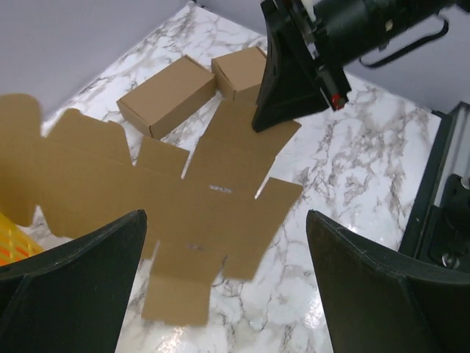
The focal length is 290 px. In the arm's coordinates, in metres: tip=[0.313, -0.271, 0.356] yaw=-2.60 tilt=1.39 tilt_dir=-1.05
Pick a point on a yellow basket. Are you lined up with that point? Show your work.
Yellow basket: at (18, 246)
Where the gripper would land if it went straight down: (218, 300)
Offset right in the image ≈ -0.259 m
Offset up in the image ≈ 0.049 m
Image right, in the arm's axes = (cos(yaw), sin(yaw)) = (cos(-2.60), sin(-2.60)) = (-0.857, -0.516)
Image up, in the arm's axes = (-sin(yaw), cos(yaw)) = (0.516, -0.857)
Move = offset right × image right + offset up × image up = -0.259 × (-0.857, -0.516) + 0.049 × (0.516, -0.857) = (0.247, 0.092) m
Goal = tip + move = (0.313, -0.271) + (0.247, 0.092) = (0.560, -0.179) m
Distance to move = √(0.247² + 0.092²) = 0.264 m
Lined up (within 0.02 m)? 0.264 ≥ 0.02, so no
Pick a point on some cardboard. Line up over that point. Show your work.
Cardboard: at (77, 173)
Where the gripper would land if it went straight down: (218, 300)
Offset right in the image ≈ -0.163 m
Offset up in the image ≈ 0.109 m
Image right, in the arm's axes = (cos(yaw), sin(yaw)) = (cos(-2.60), sin(-2.60)) = (-0.857, -0.516)
Image up, in the arm's axes = (-sin(yaw), cos(yaw)) = (0.516, -0.857)
Move = offset right × image right + offset up × image up = -0.163 × (-0.857, -0.516) + 0.109 × (0.516, -0.857) = (0.196, -0.009) m
Goal = tip + move = (0.313, -0.271) + (0.196, -0.009) = (0.509, -0.280) m
Distance to move = √(0.196² + (-0.009)²) = 0.196 m
Lined up to begin with (within 0.02 m)? 0.196 ≥ 0.02, so no
